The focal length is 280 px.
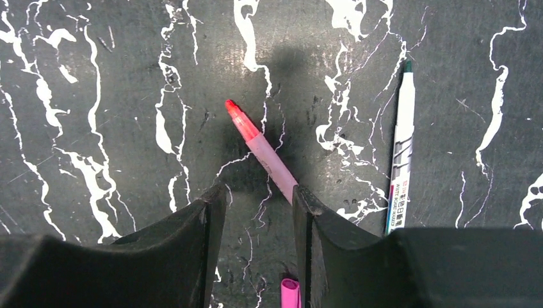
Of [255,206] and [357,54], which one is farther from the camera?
[255,206]

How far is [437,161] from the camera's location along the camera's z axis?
170 mm

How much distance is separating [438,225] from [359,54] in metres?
0.12

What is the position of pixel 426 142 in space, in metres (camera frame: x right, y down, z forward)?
(0.093, -0.009, 0.167)

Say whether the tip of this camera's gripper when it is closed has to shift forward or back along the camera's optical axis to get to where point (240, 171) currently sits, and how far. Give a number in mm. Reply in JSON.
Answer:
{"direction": "forward", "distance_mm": 27}

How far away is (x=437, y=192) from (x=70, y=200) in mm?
242

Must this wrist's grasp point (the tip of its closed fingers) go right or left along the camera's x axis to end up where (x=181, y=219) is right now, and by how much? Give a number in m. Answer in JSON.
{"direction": "left", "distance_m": 0.023}

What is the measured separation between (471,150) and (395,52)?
77 mm

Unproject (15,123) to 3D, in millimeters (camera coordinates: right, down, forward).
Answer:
(-161, -21, 172)

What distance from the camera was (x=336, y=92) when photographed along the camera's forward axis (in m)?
0.16

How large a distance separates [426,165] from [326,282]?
139 millimetres

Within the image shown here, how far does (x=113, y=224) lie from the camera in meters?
0.19

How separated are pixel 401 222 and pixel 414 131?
57 millimetres

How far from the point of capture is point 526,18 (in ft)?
0.48

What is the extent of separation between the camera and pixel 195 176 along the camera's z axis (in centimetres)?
17.8

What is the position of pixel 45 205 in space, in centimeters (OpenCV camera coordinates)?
(-15.5, 3.3, 18.8)

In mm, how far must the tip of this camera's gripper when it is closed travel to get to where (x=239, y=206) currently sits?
39

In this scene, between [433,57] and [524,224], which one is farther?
[524,224]

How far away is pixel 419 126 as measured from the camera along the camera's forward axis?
0.538ft

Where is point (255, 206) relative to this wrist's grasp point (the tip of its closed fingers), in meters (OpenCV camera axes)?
(-0.003, 0.015, 0.034)

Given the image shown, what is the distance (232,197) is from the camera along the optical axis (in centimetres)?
18.2

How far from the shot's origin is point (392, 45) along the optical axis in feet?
0.50

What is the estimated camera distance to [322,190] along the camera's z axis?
178mm

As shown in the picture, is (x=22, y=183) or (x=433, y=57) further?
(x=22, y=183)
